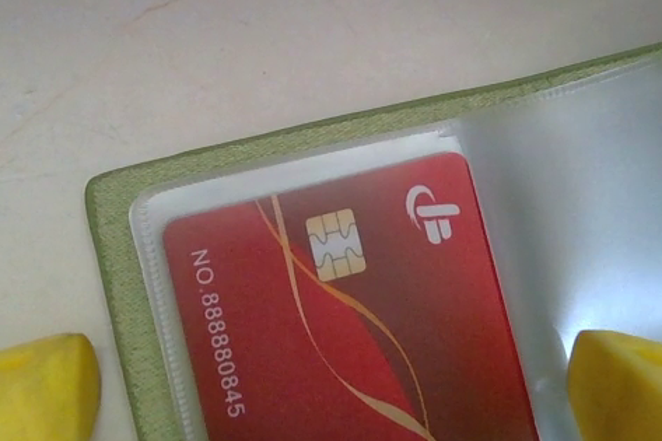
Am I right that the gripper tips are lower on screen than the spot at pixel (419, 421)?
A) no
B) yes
A)
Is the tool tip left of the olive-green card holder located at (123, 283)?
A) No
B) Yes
A)
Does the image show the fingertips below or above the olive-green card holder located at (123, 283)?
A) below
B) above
A)
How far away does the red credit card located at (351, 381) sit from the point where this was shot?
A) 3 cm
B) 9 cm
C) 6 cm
B)
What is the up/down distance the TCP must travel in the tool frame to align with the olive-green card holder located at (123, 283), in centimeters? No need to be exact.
1 cm up
